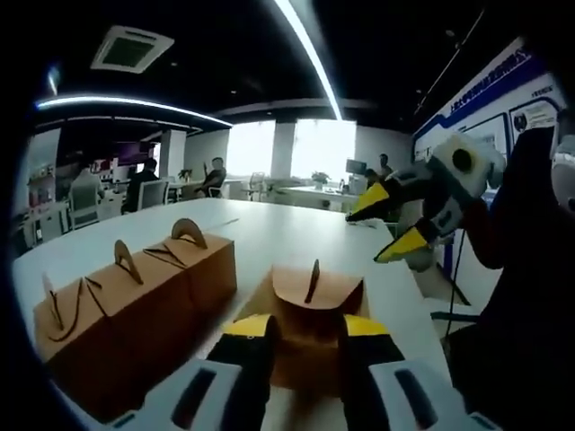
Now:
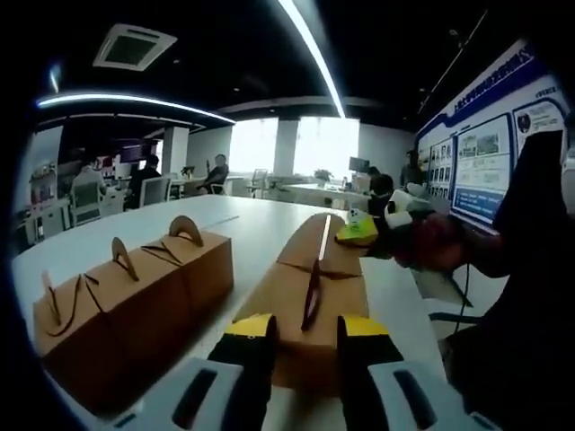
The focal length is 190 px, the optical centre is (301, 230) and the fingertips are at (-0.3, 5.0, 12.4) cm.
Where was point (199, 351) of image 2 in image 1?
[200, 353]
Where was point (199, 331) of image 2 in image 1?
[204, 335]
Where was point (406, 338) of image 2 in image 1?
[407, 337]
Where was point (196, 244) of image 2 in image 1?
[199, 247]
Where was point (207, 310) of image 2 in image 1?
[211, 313]
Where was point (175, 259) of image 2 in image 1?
[179, 262]
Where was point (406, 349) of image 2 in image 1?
[407, 349]
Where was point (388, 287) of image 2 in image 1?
[390, 288]
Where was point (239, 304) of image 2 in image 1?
[241, 307]
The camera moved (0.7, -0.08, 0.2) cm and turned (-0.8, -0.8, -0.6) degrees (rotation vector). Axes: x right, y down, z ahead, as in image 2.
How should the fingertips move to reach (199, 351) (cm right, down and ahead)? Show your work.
Match in image 1: (200, 353)
Lens distortion: too large to triangulate
Depth by eye: about 14.9 cm
Right of the camera: about -10.9 cm
Down from the camera: about 12.8 cm
Offset = (right, down, depth) - fingertips = (-10.9, 12.8, 14.9) - (-0.3, 5.0, 12.4) = (-10.6, 7.8, 2.5) cm
Between the fingers? no
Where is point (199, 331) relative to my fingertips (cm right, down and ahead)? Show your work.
Match in image 1: (204, 335)
Lens distortion: too large to triangulate
Depth by eye: about 17.7 cm
Right of the camera: about -12.0 cm
Down from the camera: about 11.9 cm
Offset = (right, down, depth) - fingertips = (-12.0, 11.9, 17.7) - (-0.3, 5.0, 12.4) = (-11.7, 6.9, 5.3) cm
Between the fingers? no
